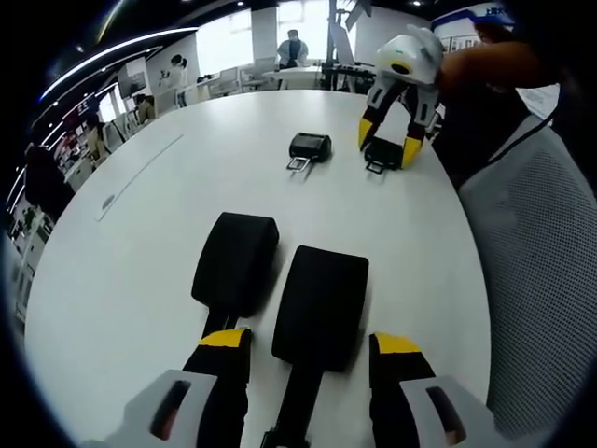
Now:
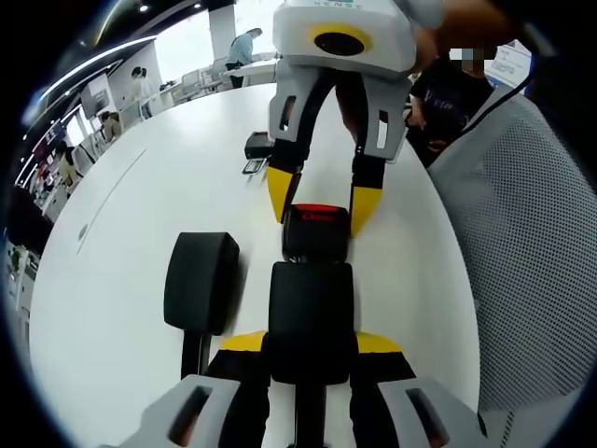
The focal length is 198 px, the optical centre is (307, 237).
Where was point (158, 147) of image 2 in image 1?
[197, 134]
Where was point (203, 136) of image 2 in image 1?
[245, 130]
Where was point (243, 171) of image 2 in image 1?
[287, 167]
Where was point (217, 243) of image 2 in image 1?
[260, 226]
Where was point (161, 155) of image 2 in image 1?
[201, 142]
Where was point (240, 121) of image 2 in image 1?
[280, 122]
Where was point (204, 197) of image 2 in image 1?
[245, 186]
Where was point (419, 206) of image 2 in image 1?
[447, 221]
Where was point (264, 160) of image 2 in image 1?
[307, 160]
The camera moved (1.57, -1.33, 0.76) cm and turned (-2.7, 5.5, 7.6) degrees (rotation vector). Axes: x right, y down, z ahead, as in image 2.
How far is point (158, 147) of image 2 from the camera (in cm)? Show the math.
Same point in image 1: (197, 134)
Lens distortion: too large to triangulate
Estimated depth ≈ 30.4 cm
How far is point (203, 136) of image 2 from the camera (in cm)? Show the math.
Same point in image 1: (245, 130)
Lens distortion: too large to triangulate
Estimated depth ≈ 29.7 cm
